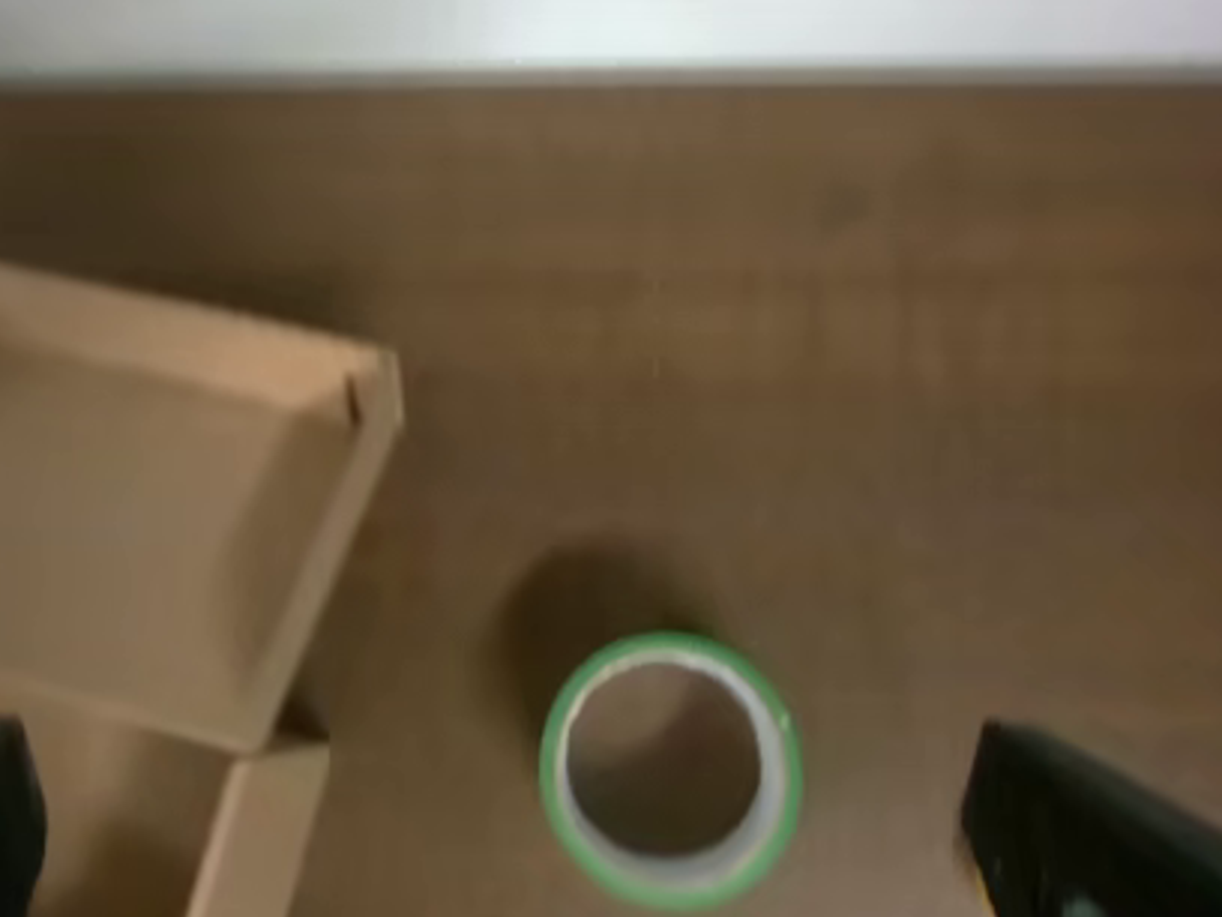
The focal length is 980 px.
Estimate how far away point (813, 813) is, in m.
0.384
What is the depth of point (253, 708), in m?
0.323
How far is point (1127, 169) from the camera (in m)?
0.462
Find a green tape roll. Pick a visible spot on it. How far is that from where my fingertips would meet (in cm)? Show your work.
Where the fingertips would meet: at (510, 767), depth ≈ 9.5 cm
Green tape roll: at (678, 882), depth ≈ 33.9 cm
Ahead = object depth - fingertip depth = 33.9 - 9.5 = 24.4 cm
Right of the fingertips ≈ 5.8 cm
Down from the fingertips ≈ 13.1 cm
Distance = √(ahead² + right² + down²) = √(24.4² + 5.8² + 13.1²) = 28.3 cm
